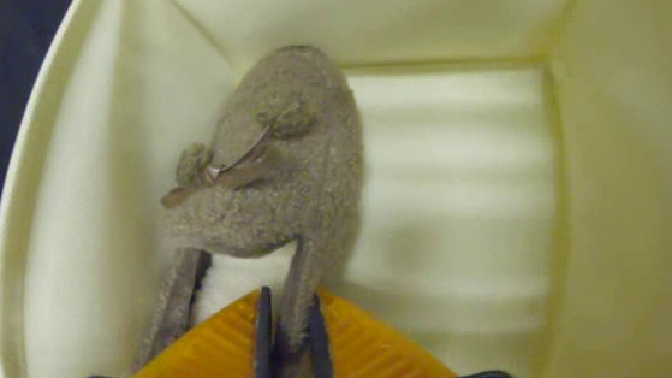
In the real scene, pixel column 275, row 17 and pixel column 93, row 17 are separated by 3.4 inches, point to point.
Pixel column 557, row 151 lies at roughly 8.0 inches from the camera.
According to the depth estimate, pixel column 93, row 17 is 4.0 inches from the camera.
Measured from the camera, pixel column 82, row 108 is 4.2 inches away.
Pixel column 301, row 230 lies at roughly 5.8 inches from the camera.
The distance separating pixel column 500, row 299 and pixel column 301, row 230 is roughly 5.1 inches.
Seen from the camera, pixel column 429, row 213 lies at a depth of 8.5 inches.
